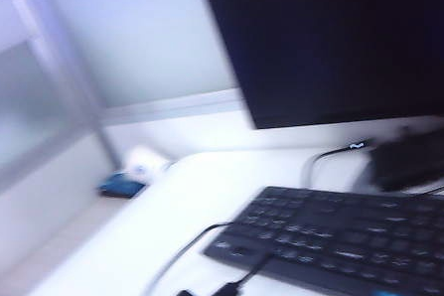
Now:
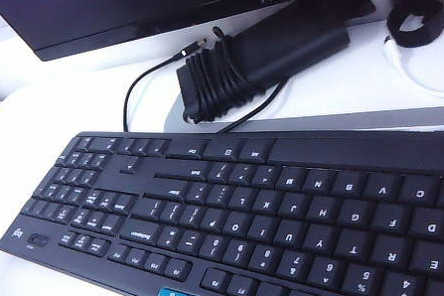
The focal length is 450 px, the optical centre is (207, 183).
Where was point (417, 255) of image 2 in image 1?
out of view
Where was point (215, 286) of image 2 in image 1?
[432, 292]
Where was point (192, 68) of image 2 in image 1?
[384, 151]
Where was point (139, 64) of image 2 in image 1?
[313, 149]
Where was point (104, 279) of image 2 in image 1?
[317, 282]
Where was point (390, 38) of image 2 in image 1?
out of view
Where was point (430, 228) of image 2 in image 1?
out of view
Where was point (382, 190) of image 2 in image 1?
out of view
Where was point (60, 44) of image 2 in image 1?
[278, 117]
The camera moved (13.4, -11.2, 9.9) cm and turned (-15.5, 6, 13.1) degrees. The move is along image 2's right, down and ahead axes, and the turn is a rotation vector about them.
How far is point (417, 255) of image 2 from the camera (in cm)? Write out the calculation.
In image 1: out of view, so can't triangulate
Depth ≈ 22.0 cm
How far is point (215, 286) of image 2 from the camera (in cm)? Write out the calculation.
In image 1: (432, 292)
Lens distortion: small
Corrected for the turn = (432, 292) rotated by (15.5, -6, -13.1) degrees = (378, 122)
Disparity in y = 122 − 286 = -164 px
Pixels from centre = 122 − 183 = -61 px
Depth = (focal length × move down − pixels from centre × move ahead) ÷ disparity = (450 × (-11.2) − (-61) × 9.9) ÷ (-164) = (-5040 − (-603.9)) ÷ (-164) = -4436.1 ÷ (-164) = 27.0 cm
